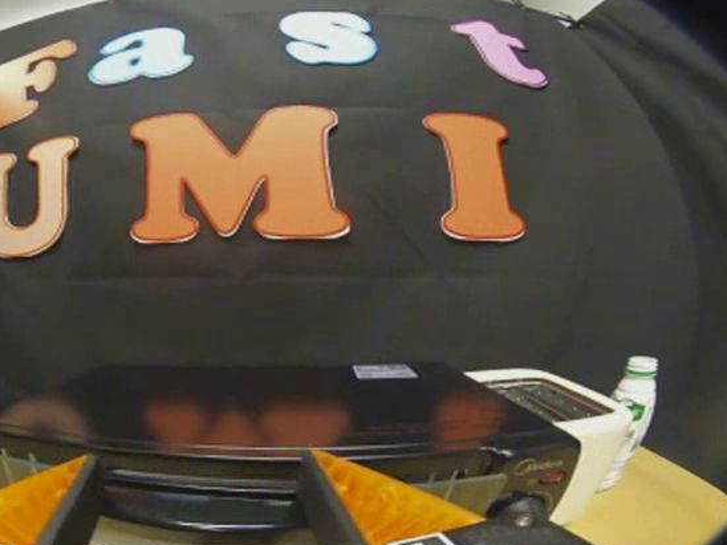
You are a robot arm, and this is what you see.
Input: Is the white toaster located at (555, 403) out past 900 millimetres from the camera?
Output: no
Input: Along the viewing direction, how far away is point (313, 345)? I need it in millimetres. No need to be exact.
Output: around 697 millimetres
Input: What's the distance between point (8, 297) and the white toaster located at (555, 403)? I need it in millimetres. No need to be exact.
Output: around 911 millimetres
Input: Report the depth value at point (88, 20). I need it in millimetres. No need to be exact.
Output: around 650 millimetres
Input: Need depth of point (25, 133) from the camera. I need it in millimetres. No need to be exact.
Output: around 625 millimetres
Input: Quick sanity check: point (8, 297) more than 420 millimetres out from the camera?
Output: yes
Input: Less than 270 millimetres between the lens and point (23, 64)?
Output: no
